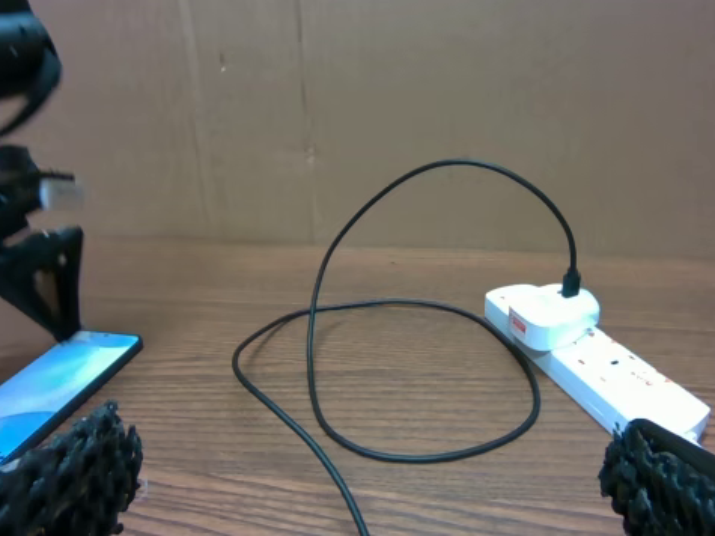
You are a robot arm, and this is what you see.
How far does the TCP still need to travel forward to reach the level of the phone @ <21, 410>, in centimetres? Just the number. Answer: 20.9
What's the left-right separation from the fingertips to the phone @ <21, 410>, in centimetres? Answer: 27.2 to the left
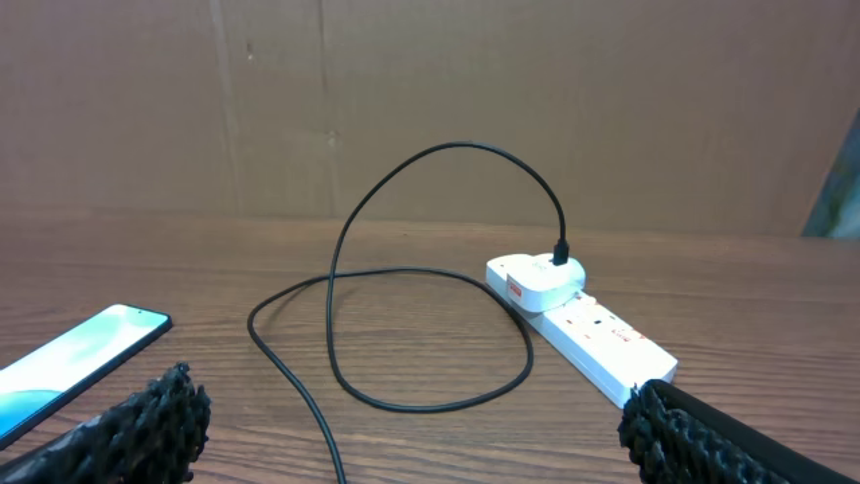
How far does the TCP still need to travel forward to reach the level of the phone @ <46, 378>, in centimetres? Just the number. Answer: 18.7
What's the left-right separation from the fingertips to the phone @ <46, 378>, in centimetres? Answer: 29.7 to the left
